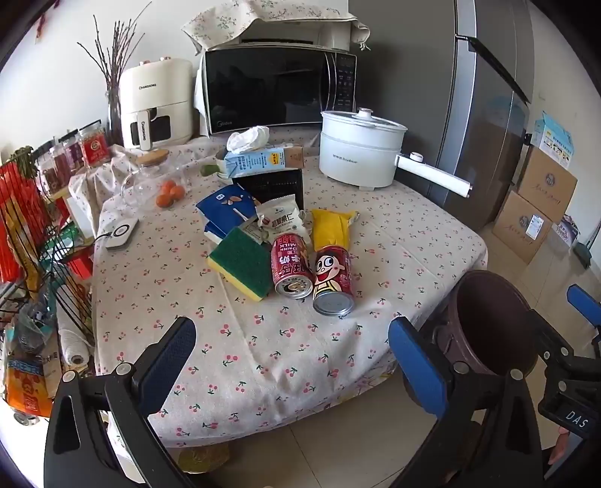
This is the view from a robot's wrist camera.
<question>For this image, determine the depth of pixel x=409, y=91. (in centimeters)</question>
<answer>55.9 centimeters.</answer>
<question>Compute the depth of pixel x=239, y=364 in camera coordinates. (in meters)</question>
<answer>0.234 meters.</answer>
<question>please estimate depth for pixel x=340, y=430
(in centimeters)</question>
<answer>39.8 centimeters.</answer>
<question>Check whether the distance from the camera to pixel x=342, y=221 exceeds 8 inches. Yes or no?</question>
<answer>Yes.</answer>
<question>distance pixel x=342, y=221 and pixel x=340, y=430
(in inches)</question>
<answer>18.0 inches.</answer>
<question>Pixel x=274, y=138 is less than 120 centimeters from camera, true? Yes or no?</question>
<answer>Yes.</answer>
